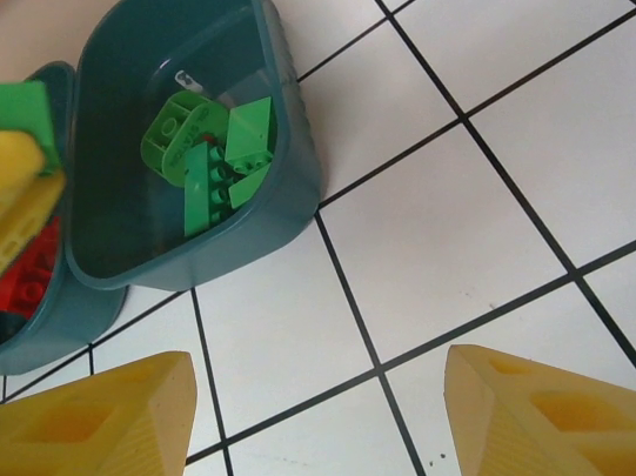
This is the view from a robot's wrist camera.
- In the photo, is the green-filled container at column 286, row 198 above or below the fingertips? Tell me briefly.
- In the photo, the green-filled container at column 286, row 198 is above the fingertips.
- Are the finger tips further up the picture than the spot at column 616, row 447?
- Yes.
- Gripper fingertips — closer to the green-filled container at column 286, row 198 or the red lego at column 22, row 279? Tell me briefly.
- The green-filled container is nearest.
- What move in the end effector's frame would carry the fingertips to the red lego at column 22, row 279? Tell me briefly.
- It's 19.8 cm left, 11.6 cm down and 19.0 cm forward.
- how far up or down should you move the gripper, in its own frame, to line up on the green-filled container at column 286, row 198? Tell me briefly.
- You'd move 3.3 cm down.
